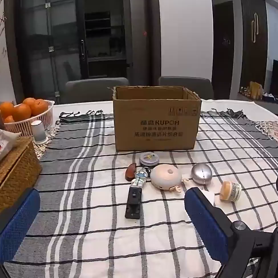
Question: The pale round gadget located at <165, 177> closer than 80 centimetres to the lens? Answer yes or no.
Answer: yes

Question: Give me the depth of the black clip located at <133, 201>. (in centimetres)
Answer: 29.1 centimetres

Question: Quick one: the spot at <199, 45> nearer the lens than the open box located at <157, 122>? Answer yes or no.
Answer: no

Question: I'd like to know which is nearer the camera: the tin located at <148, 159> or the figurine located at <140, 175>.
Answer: the figurine

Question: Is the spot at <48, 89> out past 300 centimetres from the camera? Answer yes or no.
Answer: no

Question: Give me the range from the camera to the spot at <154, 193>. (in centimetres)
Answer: 35.9 centimetres

